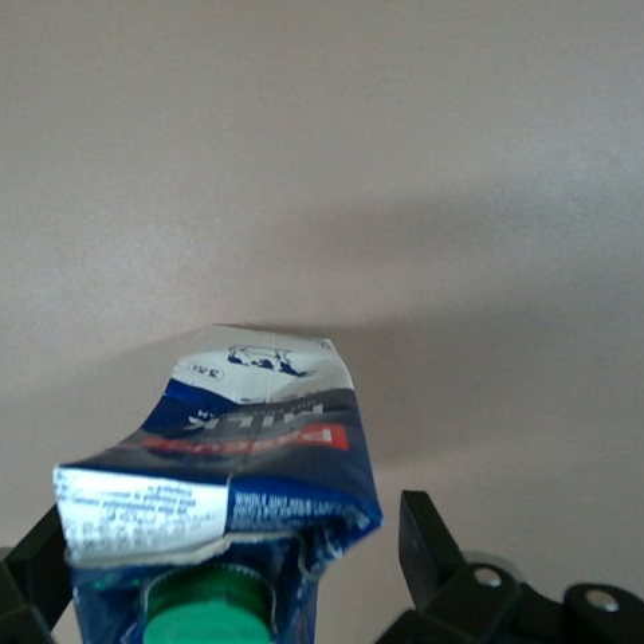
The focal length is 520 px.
tool tip to the carton at (238,458), distance please 4.8 cm in a straight line.
